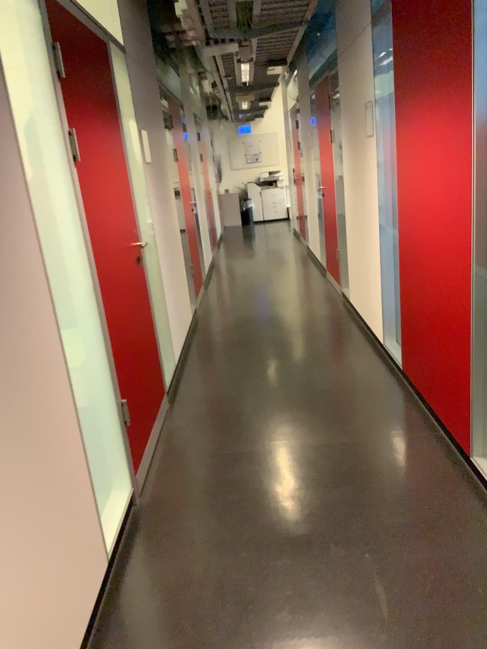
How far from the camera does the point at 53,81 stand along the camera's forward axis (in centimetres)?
202

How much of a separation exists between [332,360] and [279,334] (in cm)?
77

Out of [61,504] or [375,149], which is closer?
[61,504]

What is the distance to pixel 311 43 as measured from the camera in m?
4.60

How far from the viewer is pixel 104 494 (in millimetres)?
2018

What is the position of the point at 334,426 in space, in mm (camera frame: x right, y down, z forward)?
(506, 595, 2969)

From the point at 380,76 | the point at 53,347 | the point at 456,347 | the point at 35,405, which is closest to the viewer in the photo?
the point at 35,405

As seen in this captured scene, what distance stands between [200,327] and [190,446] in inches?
83.9

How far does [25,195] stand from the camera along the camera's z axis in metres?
1.50

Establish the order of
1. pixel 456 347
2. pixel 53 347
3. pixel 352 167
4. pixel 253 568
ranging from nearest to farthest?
pixel 53 347 → pixel 253 568 → pixel 456 347 → pixel 352 167

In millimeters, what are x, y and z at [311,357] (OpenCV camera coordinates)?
(513, 296, 3996)

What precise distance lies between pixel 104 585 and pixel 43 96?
70.9 inches

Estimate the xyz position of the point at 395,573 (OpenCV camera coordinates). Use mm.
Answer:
(536, 893, 1894)

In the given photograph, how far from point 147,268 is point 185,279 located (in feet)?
5.59

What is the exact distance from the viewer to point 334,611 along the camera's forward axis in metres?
1.77

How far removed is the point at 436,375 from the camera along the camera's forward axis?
8.85 feet

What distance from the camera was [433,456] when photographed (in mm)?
2562

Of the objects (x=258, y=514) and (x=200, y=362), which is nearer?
(x=258, y=514)

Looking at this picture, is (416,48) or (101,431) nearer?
(101,431)

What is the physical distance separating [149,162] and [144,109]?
400 millimetres

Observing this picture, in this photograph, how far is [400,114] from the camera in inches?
111

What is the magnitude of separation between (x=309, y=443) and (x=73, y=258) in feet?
5.03

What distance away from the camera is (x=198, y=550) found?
6.95 feet
